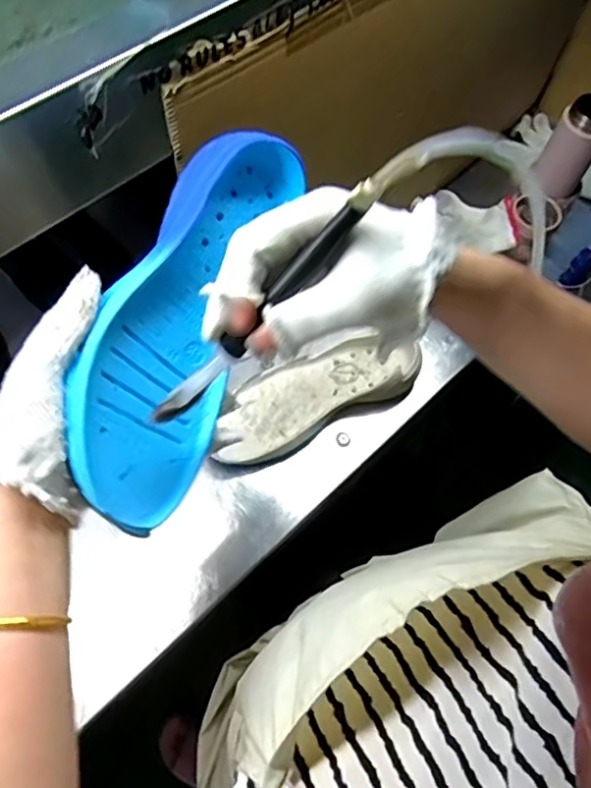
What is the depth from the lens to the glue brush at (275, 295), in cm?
30.1
